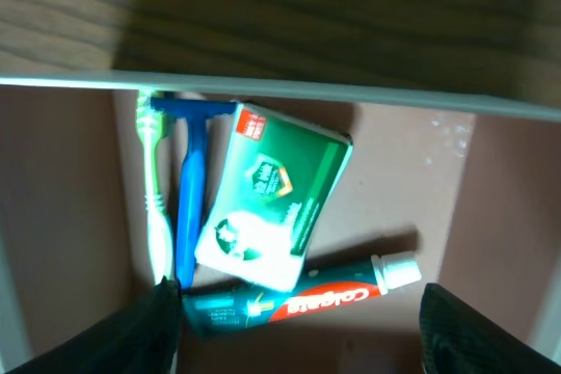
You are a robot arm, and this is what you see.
**Question:** Seen from the camera, does reaching the green toothbrush at (x=151, y=126) from its right put the hand between the green Dettol soap pack at (x=287, y=155) and the green toothbrush at (x=151, y=126)?
**Answer:** yes

**Question:** Seen by the camera, which item is not farther left, the green toothbrush at (x=151, y=126) or the green Dettol soap pack at (x=287, y=155)?
**Answer:** the green Dettol soap pack

